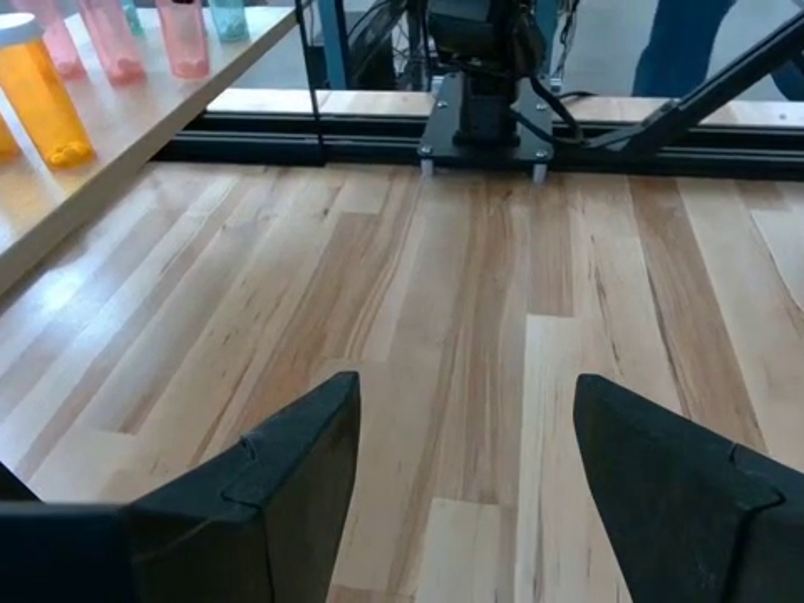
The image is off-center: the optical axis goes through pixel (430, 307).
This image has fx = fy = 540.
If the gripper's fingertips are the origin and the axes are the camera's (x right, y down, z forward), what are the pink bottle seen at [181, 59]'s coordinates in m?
-0.173, -0.181, 0.244

